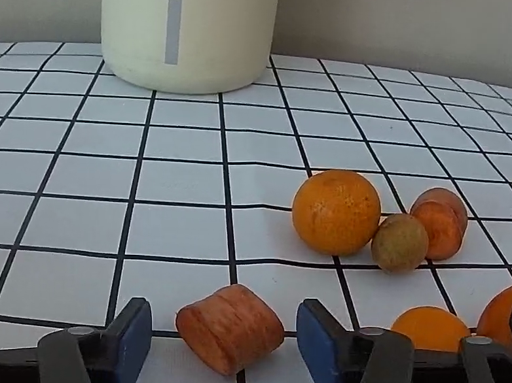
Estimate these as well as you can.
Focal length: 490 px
Relative to the cut carrot chunk, which way is the small orange near <429, 322> in the photo: right or left?
right
Does the cut carrot chunk come in wider than 0.04 meters?
nope
So in this shot, is the small brownish round fruit near <399, 242> right or left of the cut carrot chunk?
right
If the robot picked up the small brownish round fruit near <399, 242>, which way would it have to carry it in the image to reach the cut carrot chunk, down or up?
down
I need the image direction: is the small brownish round fruit near <399, 242> up or down from the small orange near <429, 322> in this shot?
up
